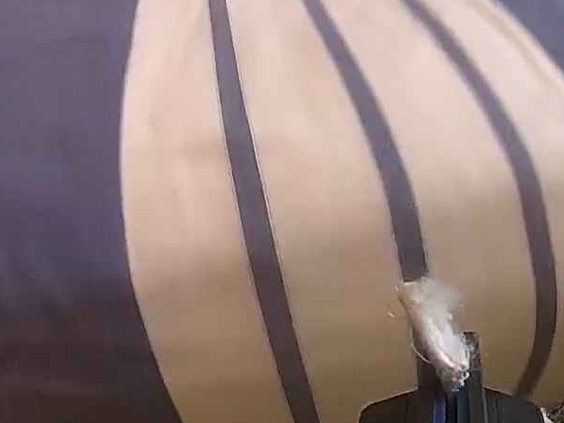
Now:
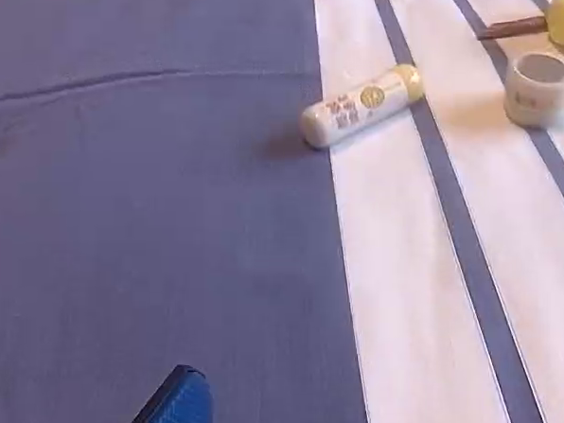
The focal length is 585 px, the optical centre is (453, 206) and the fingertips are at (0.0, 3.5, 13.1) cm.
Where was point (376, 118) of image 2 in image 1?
out of view
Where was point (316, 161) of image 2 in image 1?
out of view
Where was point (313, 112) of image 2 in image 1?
out of view
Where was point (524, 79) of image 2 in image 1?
out of view
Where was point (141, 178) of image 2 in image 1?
[10, 10]
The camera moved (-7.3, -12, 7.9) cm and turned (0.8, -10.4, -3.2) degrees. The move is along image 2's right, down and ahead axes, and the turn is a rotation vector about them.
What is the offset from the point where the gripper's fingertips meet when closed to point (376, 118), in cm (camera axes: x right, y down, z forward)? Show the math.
In image 1: out of view, so can't triangulate
Estimated depth ≈ 27.4 cm
Right of the camera = (x - centre x) · depth / focal length = (376 - 453) · 27.4 / 585 = -3.6 cm
Down from the camera = (y - centre y) · depth / focal length = (118 - 206) · 27.4 / 585 = -4.1 cm
Offset = (right, down, depth) - fingertips = (-3.6, -4.1, 27.4) - (0.0, 3.5, 13.1) = (-3.6, -7.6, 14.3) cm
Would the fingertips close on that exact spot? no
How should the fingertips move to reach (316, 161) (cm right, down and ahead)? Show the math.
In image 1: out of view, so can't triangulate
Estimated depth ≈ 25.6 cm
Right of the camera = (x - centre x) · depth / focal length = (316 - 453) · 25.6 / 585 = -6.0 cm
Down from the camera = (y - centre y) · depth / focal length = (161 - 206) · 25.6 / 585 = -2.0 cm
Offset = (right, down, depth) - fingertips = (-6.0, -2.0, 25.6) - (0.0, 3.5, 13.1) = (-6.0, -5.5, 12.5) cm
Would the fingertips close on that exact spot? no
